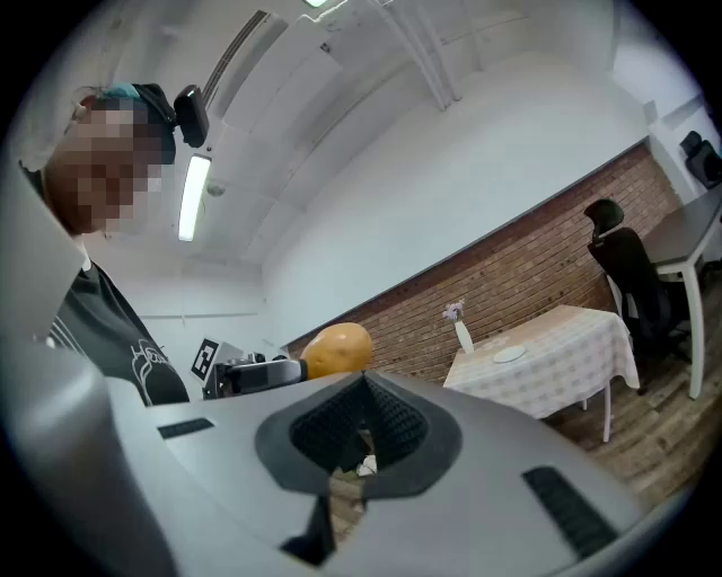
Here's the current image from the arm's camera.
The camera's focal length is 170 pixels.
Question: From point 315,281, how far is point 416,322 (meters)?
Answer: 1.34

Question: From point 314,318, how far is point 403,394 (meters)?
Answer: 2.22

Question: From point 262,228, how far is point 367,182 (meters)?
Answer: 1.83

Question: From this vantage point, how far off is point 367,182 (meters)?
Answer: 1.69

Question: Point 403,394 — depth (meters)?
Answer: 0.07

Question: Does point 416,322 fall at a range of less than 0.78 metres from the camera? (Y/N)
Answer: N.

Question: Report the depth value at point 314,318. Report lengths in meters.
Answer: 2.16

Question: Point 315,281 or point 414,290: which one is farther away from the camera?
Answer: point 315,281

